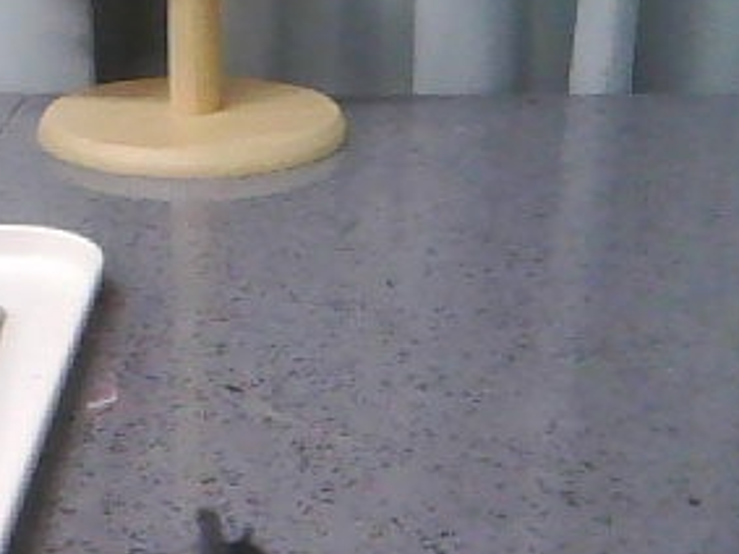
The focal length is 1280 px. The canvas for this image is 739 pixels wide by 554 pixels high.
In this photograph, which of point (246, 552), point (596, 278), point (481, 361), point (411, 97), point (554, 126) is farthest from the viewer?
point (411, 97)

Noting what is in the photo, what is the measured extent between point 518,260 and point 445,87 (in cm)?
25.0

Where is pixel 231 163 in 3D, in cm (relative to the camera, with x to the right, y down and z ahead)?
(-6.0, -5.0, 56.3)

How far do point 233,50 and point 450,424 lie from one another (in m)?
0.39

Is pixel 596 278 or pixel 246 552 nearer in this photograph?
pixel 246 552

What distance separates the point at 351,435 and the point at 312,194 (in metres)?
0.21

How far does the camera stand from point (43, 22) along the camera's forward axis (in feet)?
2.25

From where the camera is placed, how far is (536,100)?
2.320ft

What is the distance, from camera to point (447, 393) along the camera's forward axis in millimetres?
375

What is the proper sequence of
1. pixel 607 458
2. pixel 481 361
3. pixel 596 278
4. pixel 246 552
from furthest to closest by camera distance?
1. pixel 596 278
2. pixel 481 361
3. pixel 607 458
4. pixel 246 552

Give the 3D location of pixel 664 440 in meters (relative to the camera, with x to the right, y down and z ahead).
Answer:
(0.077, 0.043, 0.357)

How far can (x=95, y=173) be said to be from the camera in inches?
21.97

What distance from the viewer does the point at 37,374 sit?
1.199 ft

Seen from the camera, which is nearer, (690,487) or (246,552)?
(246,552)

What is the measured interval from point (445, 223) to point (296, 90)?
18.3 cm

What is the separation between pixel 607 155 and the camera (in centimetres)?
61.4

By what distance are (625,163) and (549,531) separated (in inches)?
12.56

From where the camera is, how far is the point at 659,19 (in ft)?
2.37

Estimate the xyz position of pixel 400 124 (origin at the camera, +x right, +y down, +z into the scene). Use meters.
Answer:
(0.015, -0.076, 0.652)

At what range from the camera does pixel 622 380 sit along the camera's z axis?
0.39 meters

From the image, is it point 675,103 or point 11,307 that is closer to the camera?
point 11,307

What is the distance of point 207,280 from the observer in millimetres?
447

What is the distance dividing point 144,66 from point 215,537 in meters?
0.48
